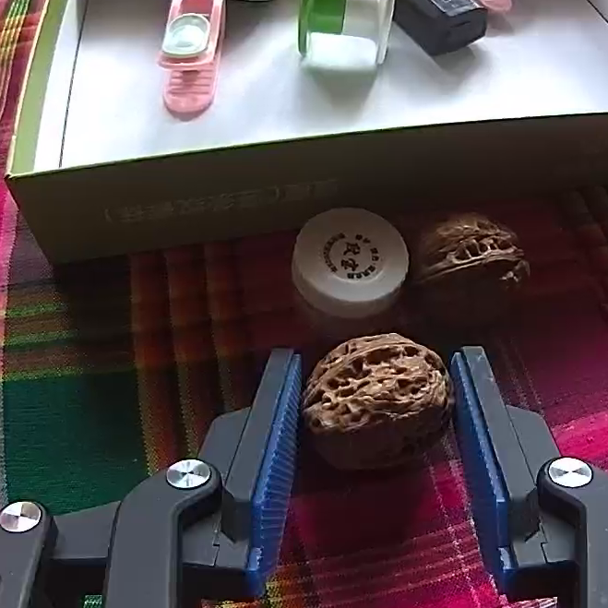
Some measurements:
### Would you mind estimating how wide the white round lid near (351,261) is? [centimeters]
~2.6 centimeters

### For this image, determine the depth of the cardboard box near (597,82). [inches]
~8.5 inches

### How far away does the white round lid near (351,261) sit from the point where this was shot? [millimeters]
~128 millimeters

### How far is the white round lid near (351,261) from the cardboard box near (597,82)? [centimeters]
~14.6 centimeters

